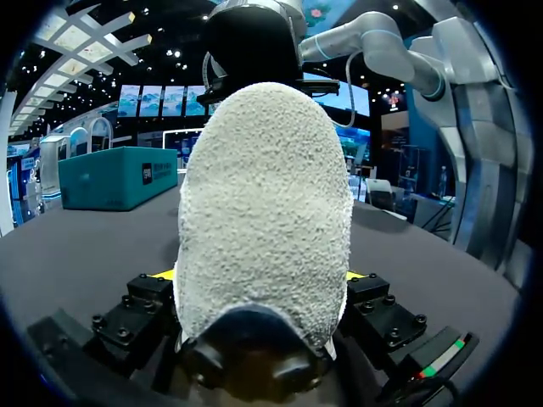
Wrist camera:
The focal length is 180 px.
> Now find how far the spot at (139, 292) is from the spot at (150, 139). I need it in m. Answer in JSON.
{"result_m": 5.44}
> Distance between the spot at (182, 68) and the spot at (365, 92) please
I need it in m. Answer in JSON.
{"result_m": 4.95}
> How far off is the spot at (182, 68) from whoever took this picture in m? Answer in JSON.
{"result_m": 3.51}
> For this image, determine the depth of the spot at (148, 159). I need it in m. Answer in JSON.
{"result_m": 0.39}
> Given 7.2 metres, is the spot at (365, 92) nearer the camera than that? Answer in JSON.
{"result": true}
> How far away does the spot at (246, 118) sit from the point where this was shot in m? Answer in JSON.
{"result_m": 0.06}
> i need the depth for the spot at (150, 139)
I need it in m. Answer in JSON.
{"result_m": 4.08}
